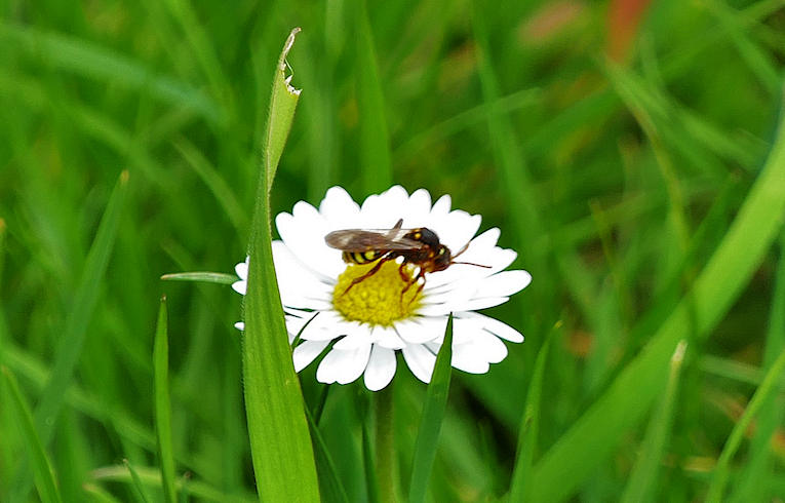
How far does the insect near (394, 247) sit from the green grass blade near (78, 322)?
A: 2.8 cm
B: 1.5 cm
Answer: A: 2.8 cm
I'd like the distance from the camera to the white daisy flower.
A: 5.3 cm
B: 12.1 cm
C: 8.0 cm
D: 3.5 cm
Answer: B: 12.1 cm
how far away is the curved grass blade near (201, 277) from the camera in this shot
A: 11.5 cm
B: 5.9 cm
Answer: A: 11.5 cm
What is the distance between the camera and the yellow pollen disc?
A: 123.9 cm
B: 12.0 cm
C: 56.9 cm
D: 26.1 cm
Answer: B: 12.0 cm
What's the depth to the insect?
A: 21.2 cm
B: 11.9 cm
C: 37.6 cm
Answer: B: 11.9 cm
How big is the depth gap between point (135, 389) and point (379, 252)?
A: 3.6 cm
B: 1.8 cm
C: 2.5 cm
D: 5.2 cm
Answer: A: 3.6 cm
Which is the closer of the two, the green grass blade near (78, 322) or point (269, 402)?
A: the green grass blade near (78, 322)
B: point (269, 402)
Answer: B: point (269, 402)
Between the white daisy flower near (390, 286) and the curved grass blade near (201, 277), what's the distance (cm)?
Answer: 1.6 cm.
